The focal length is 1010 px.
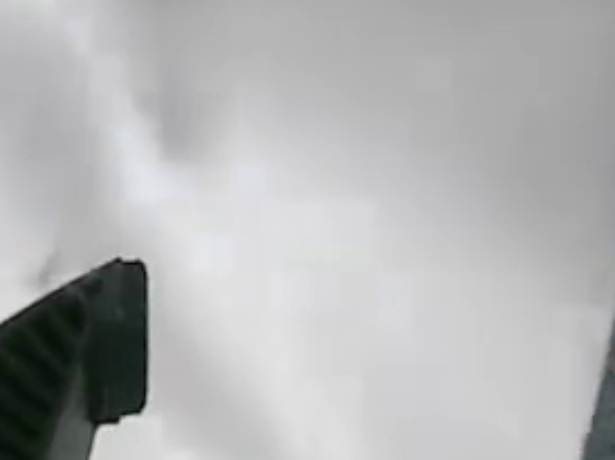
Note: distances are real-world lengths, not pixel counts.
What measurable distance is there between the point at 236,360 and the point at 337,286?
0.023 metres

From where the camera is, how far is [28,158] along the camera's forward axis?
16.5 centimetres

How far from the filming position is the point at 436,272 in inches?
6.70

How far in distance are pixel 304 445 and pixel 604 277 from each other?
5.9 centimetres

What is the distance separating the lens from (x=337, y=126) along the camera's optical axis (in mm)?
161

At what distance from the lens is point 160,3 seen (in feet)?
0.505

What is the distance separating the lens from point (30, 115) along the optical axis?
0.530 feet

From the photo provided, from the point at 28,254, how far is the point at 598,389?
3.88 inches

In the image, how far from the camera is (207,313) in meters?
0.175

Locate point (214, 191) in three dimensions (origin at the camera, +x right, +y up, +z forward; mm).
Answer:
(-15, 6, 166)

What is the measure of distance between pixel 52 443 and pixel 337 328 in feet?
0.261

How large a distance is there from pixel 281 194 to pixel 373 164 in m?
0.016

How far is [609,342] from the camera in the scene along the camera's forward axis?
0.570 feet

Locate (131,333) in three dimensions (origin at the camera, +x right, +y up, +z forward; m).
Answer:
(-0.022, -0.013, 0.124)

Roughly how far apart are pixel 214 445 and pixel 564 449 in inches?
2.37

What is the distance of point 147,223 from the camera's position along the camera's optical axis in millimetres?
168

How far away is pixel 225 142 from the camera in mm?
162

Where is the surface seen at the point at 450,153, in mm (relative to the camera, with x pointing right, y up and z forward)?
(22, 12, 162)
